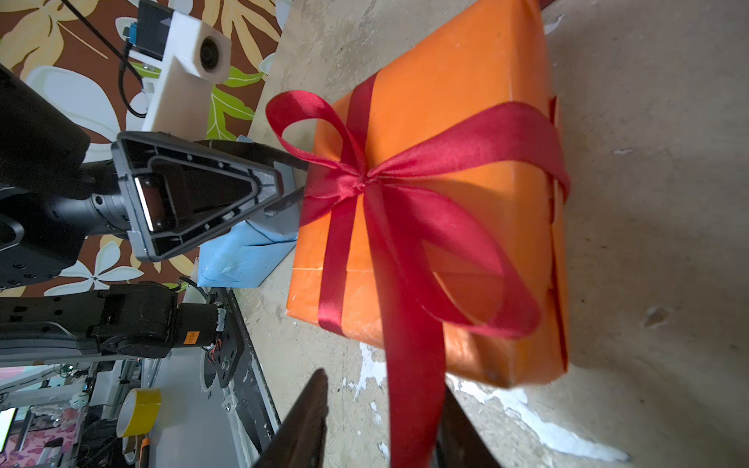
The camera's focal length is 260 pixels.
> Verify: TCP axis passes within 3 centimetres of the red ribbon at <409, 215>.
no
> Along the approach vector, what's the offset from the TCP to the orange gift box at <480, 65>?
Counting only the direction the gripper points, the orange gift box at <480, 65> is ahead of the jaw tips by 5.1 centimetres.
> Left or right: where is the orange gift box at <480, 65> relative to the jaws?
The lateral correction needed for the orange gift box at <480, 65> is to the right.
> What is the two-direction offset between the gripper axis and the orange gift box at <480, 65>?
In the gripper's frame, pointing the fingers straight at the orange gift box at <480, 65> calls for a shift of 3.9 centimetres right and 9.6 centimetres up.
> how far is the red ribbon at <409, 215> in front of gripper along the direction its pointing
Looking down the gripper's axis, the fingertips are behind the red ribbon at <409, 215> by 2.6 centimetres.
